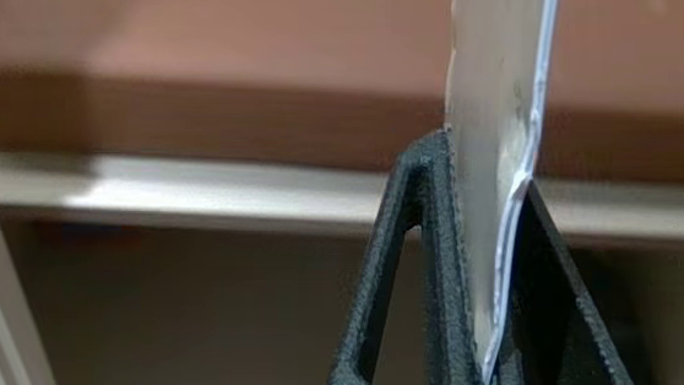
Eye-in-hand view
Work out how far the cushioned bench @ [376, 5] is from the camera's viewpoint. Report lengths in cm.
69.7
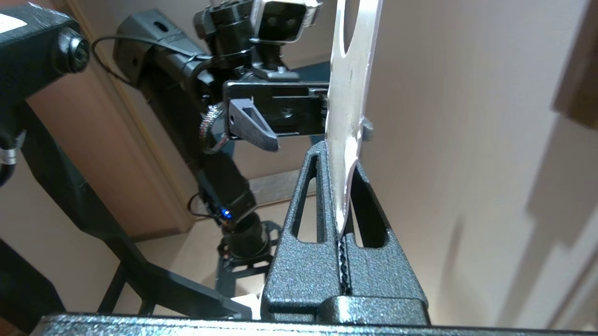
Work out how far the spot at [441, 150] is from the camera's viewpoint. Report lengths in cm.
61.4
